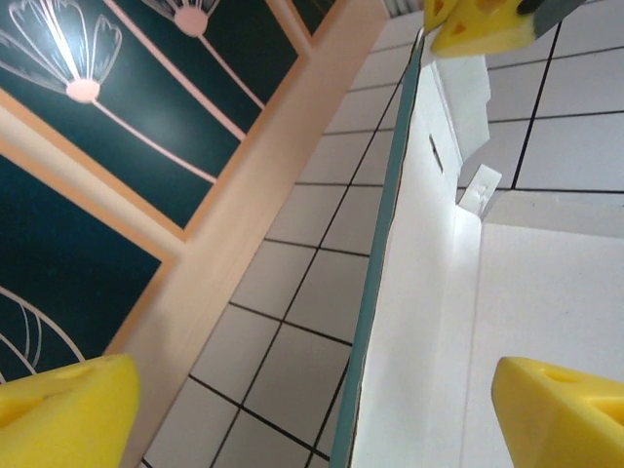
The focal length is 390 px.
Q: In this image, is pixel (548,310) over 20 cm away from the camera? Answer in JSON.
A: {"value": true}
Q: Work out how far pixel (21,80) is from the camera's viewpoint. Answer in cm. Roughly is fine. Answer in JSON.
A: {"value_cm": 32}
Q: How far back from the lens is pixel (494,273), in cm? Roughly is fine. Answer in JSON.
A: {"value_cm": 28}
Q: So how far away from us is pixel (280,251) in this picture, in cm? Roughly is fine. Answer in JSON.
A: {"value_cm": 51}
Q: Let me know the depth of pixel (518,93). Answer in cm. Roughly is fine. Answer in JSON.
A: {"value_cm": 46}
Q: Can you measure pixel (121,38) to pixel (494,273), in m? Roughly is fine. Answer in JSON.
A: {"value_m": 0.40}
